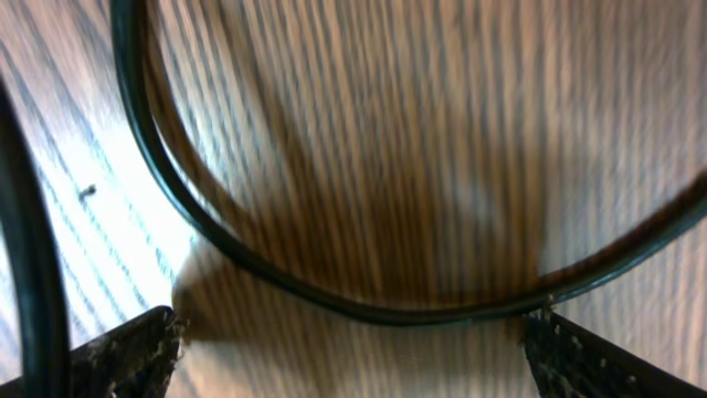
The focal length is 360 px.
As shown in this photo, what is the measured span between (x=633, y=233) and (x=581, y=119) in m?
0.033

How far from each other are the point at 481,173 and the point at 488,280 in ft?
0.094

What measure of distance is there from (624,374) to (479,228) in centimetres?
3.9

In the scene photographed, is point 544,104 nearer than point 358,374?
Yes

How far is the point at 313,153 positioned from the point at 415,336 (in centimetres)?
5.7

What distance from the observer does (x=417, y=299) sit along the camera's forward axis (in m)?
0.095

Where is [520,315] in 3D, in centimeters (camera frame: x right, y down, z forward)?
(4.4, 3.1, 9.4)

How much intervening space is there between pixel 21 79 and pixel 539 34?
0.116 m

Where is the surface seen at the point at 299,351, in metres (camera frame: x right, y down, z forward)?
(-0.015, 0.043, 0.101)

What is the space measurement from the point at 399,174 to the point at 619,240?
2.28 inches

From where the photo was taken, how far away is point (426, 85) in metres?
0.079

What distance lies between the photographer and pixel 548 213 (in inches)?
3.43

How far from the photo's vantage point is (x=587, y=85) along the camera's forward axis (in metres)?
0.078

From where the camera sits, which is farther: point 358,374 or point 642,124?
point 358,374

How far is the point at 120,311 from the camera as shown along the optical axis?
99mm

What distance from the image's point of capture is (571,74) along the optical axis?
3.06 inches

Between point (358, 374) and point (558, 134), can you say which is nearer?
point (558, 134)

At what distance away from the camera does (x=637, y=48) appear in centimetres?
7.6

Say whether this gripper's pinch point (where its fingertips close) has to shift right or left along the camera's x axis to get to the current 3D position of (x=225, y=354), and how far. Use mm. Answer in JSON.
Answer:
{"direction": "left", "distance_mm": 36}

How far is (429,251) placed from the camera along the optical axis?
9.1 cm

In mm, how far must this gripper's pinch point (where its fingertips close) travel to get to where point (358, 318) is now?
3

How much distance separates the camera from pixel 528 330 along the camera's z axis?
0.094 m

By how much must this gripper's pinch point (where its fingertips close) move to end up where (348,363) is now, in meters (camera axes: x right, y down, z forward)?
(-0.001, 0.013, 0.006)

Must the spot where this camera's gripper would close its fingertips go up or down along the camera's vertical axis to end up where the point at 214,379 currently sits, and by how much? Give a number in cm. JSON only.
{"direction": "down", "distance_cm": 1.9}

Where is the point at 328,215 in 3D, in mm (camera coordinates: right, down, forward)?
(-6, 4, 89)
